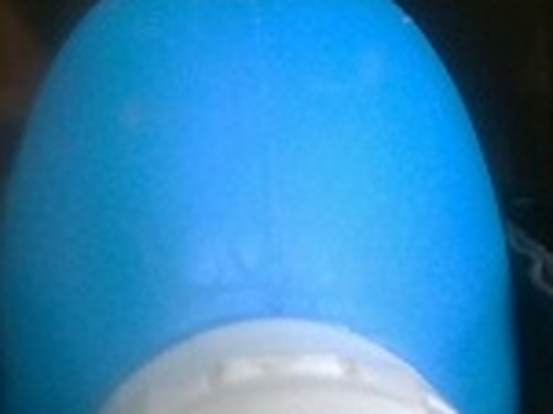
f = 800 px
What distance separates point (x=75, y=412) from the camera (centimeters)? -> 7.3 centimeters
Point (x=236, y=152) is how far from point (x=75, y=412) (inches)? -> 1.2 inches
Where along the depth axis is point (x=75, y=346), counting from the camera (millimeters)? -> 74 millimeters
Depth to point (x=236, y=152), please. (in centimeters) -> 7.8 centimeters
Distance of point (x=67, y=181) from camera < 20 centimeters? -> Yes
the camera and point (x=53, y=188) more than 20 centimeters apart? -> No
